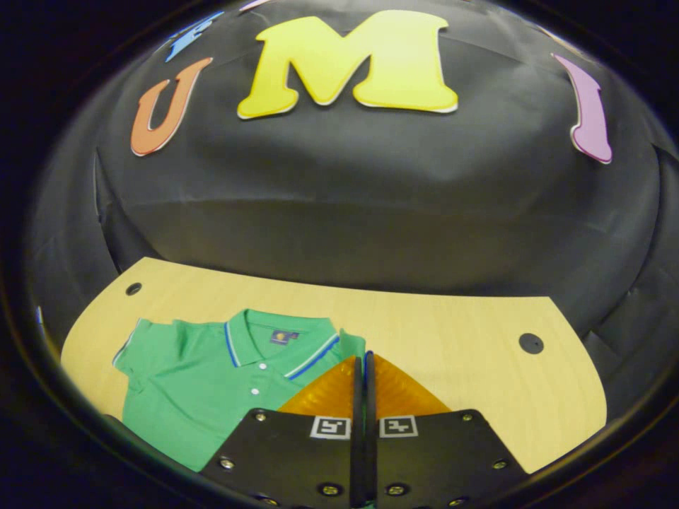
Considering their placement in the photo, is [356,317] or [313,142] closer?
[313,142]

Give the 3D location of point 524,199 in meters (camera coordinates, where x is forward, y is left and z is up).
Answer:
(0.269, -0.300, 0.107)

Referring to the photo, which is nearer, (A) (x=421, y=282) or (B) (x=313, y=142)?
(B) (x=313, y=142)

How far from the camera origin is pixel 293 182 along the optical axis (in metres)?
0.34

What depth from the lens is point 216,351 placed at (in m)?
0.27

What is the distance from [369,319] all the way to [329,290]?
10.7 centimetres

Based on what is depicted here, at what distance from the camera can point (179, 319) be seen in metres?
0.31

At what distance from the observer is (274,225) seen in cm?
38.7

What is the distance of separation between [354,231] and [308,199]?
9.6cm

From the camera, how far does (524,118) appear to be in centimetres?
19.7

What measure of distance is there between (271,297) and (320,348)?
153 mm

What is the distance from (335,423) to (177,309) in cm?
41.4

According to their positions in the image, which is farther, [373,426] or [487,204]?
[487,204]

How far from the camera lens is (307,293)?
40.8 centimetres

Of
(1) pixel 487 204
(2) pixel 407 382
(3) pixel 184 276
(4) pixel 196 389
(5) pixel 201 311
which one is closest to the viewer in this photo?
(2) pixel 407 382

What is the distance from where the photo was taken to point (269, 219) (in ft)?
1.25

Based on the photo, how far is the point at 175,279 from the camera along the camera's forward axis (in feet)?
1.38

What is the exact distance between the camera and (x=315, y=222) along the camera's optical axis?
369 mm

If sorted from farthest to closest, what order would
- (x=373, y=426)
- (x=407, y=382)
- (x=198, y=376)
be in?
(x=198, y=376)
(x=407, y=382)
(x=373, y=426)

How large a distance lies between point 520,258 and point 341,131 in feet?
1.33

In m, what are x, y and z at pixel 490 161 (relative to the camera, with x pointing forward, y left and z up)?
(0.256, -0.221, 0.162)

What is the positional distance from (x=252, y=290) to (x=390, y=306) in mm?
260

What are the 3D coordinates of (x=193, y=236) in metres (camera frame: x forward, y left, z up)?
(0.432, 0.331, 0.048)
